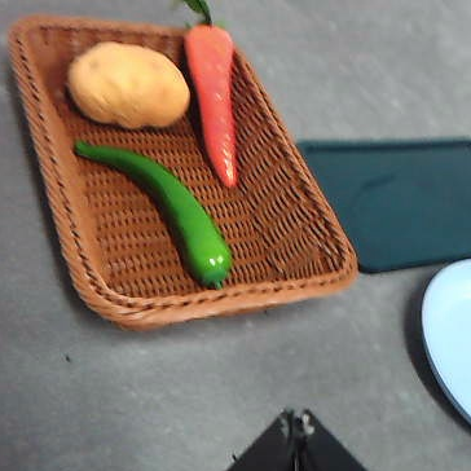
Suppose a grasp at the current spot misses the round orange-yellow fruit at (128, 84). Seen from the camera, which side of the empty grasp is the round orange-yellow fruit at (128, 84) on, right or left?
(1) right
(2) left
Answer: 2
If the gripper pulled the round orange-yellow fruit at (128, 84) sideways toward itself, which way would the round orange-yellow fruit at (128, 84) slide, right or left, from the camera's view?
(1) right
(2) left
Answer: 1
